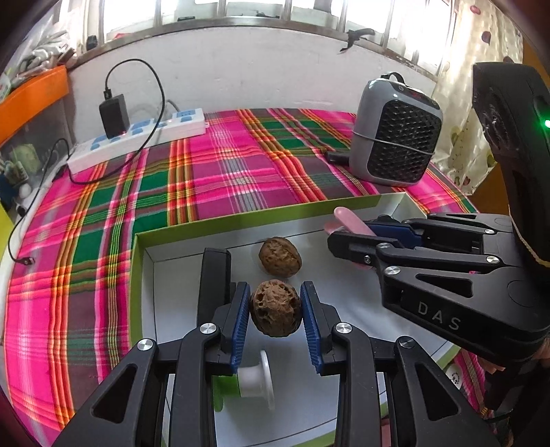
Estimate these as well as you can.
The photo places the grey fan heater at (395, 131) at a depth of 18 centimetres.
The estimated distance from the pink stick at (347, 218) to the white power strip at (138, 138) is 31 centimetres.
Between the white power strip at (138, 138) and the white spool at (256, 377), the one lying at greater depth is the white power strip.
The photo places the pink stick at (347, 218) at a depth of 14 centimetres.
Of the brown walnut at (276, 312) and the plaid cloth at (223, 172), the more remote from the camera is the plaid cloth.
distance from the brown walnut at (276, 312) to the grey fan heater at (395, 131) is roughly 22 centimetres
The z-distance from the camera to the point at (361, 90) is 44 centimetres.
